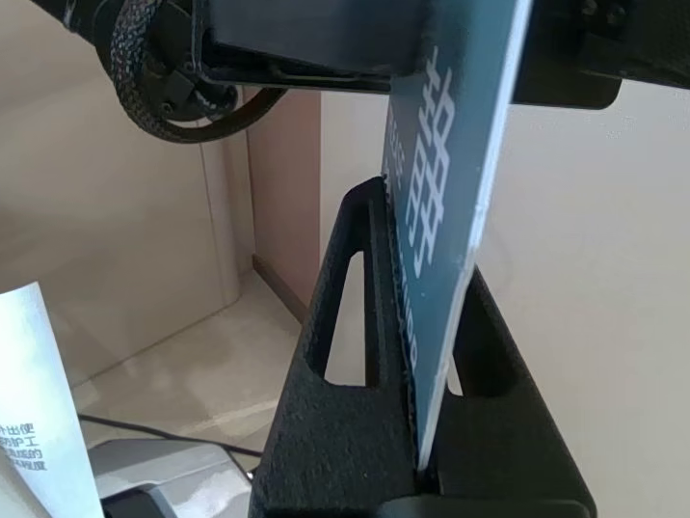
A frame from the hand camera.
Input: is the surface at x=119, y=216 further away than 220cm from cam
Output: no
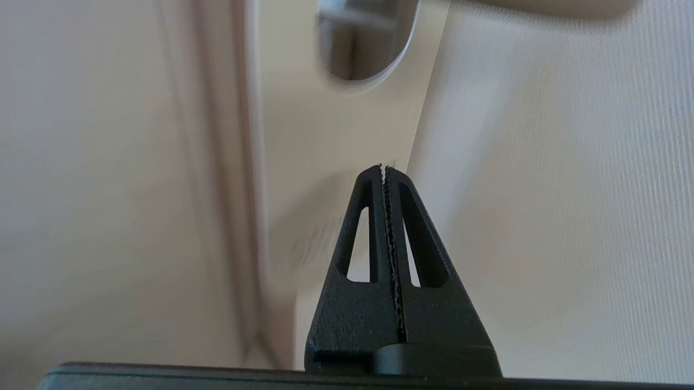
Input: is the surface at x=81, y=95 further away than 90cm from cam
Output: no
